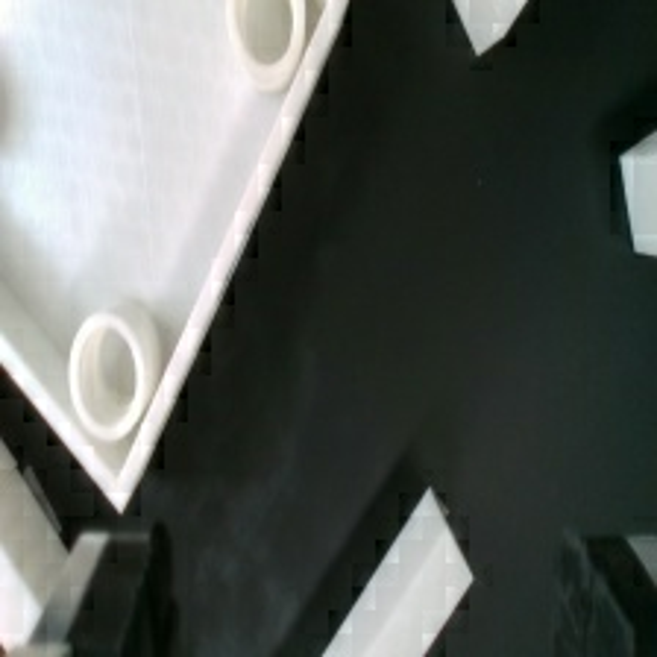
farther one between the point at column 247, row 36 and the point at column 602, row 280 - The point at column 602, row 280
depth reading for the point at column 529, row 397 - 250 mm
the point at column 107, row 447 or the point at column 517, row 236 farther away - The point at column 517, row 236
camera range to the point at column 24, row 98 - 214 mm
